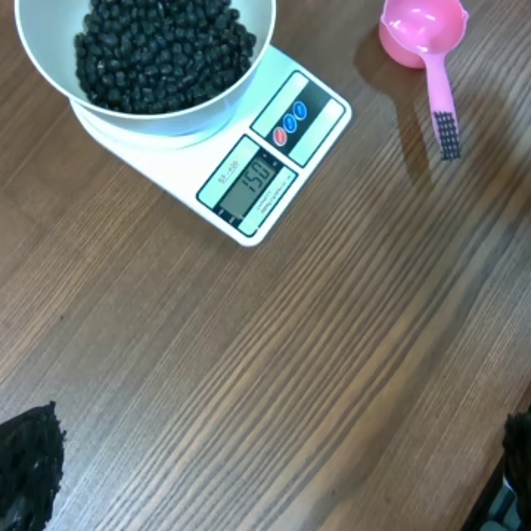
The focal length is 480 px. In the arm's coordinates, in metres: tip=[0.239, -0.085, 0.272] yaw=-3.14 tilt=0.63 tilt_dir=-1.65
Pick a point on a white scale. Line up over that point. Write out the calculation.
White scale: at (236, 176)
Where the gripper would land: (270, 370)
Gap right in the image ~ -0.031 m
Gap up in the image ~ 0.151 m
Image right, in the arm's axes = (cos(yaw), sin(yaw)) = (cos(-3.14), sin(-3.14)) = (-1.000, -0.002)
Image up, in the arm's axes = (-sin(yaw), cos(yaw)) = (0.002, -1.000)
Move = gap right * image right + gap up * image up = -0.031 * (-1.000, -0.002) + 0.151 * (0.002, -1.000) = (0.031, -0.151) m
Target = tip + move = (0.239, -0.085) + (0.031, -0.151) = (0.270, -0.236) m
Length of the move = sqrt(0.031**2 + (-0.151)**2) = 0.154 m
Lined up before moving (within 0.02 m)? 0.154 >= 0.02, so no
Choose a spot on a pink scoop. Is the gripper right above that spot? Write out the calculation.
Pink scoop: at (427, 22)
Where the gripper would land: (270, 370)
Gap right in the image ~ 0.127 m
Gap up in the image ~ 0.297 m
Image right, in the arm's axes = (cos(yaw), sin(yaw)) = (cos(-3.14), sin(-3.14)) = (-1.000, -0.002)
Image up, in the arm's axes = (-sin(yaw), cos(yaw)) = (0.002, -1.000)
Move = gap right * image right + gap up * image up = 0.127 * (-1.000, -0.002) + 0.297 * (0.002, -1.000) = (-0.126, -0.297) m
Target = tip + move = (0.239, -0.085) + (-0.126, -0.297) = (0.113, -0.382) m
Length of the move = sqrt((-0.126)**2 + (-0.297)**2) = 0.323 m
Lined up (within 0.02 m)? 0.323 >= 0.02, so no
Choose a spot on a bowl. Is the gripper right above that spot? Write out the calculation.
Bowl: at (43, 37)
Where the gripper would land: (270, 370)
Gap right in the image ~ -0.159 m
Gap up in the image ~ 0.220 m
Image right, in the arm's axes = (cos(yaw), sin(yaw)) = (cos(-3.14), sin(-3.14)) = (-1.000, -0.002)
Image up, in the arm's axes = (-sin(yaw), cos(yaw)) = (0.002, -1.000)
Move = gap right * image right + gap up * image up = -0.159 * (-1.000, -0.002) + 0.220 * (0.002, -1.000) = (0.159, -0.220) m
Target = tip + move = (0.239, -0.085) + (0.159, -0.220) = (0.398, -0.305) m
Length of the move = sqrt(0.159**2 + (-0.220)**2) = 0.271 m
Lined up (within 0.02 m)? 0.271 >= 0.02, so no
